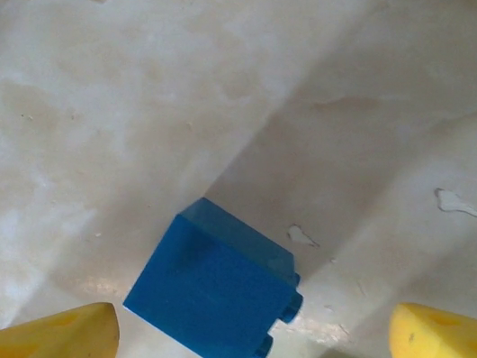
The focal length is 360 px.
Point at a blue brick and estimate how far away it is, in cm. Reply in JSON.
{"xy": [217, 282], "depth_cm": 9.5}
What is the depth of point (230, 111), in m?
0.121
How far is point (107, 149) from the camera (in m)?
0.126
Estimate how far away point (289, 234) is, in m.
0.124
